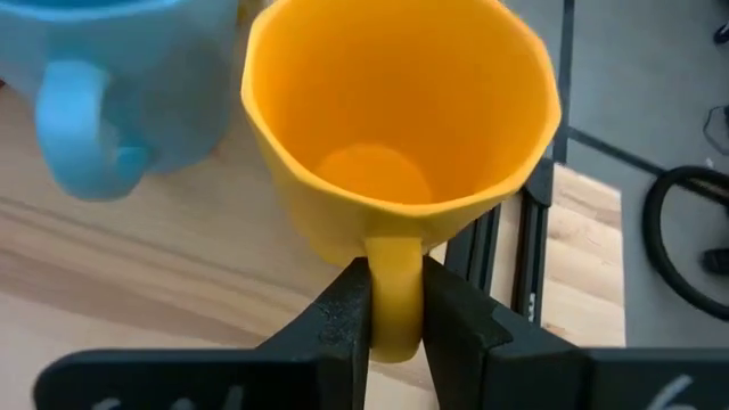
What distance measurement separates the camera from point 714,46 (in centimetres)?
241.1

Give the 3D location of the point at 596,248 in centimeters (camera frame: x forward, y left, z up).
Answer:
(41.7, -26.8, -4.6)

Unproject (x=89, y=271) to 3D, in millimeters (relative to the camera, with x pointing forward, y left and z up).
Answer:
(282, 210, -48)

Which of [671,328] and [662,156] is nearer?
[671,328]

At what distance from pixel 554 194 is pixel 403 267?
0.399 meters

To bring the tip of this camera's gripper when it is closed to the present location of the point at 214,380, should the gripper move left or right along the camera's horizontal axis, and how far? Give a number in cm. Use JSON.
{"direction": "left", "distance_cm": 2.5}

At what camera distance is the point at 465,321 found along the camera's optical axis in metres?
0.069

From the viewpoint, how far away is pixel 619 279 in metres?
0.408

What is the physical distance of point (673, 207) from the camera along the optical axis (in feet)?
5.680

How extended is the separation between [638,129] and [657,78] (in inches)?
19.39

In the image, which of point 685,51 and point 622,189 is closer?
point 622,189

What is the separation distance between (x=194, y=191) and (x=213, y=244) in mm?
52

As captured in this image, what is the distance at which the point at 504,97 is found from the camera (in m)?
0.127

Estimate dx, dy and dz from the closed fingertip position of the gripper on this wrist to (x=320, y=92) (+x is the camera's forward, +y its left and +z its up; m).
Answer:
(0.034, 0.026, 0.064)

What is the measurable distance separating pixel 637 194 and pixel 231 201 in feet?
6.490

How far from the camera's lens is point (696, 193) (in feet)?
5.942

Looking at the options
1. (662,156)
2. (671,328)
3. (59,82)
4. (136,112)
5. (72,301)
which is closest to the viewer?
(59,82)

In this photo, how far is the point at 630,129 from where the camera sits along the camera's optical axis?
1883mm

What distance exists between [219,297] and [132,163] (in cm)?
20.2

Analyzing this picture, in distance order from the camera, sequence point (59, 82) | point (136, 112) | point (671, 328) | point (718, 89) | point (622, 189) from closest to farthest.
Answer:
point (59, 82)
point (136, 112)
point (671, 328)
point (622, 189)
point (718, 89)

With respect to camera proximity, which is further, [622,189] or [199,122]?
[622,189]

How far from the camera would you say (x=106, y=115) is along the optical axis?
0.107 m

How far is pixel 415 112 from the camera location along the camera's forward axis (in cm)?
16.0

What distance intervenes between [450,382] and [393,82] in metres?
0.115

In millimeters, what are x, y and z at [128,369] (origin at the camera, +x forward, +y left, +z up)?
(35, 22, -15)

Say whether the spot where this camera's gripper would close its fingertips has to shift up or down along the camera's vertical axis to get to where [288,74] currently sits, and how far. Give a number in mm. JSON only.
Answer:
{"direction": "up", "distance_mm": 64}

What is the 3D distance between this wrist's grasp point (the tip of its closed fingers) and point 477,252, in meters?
0.273
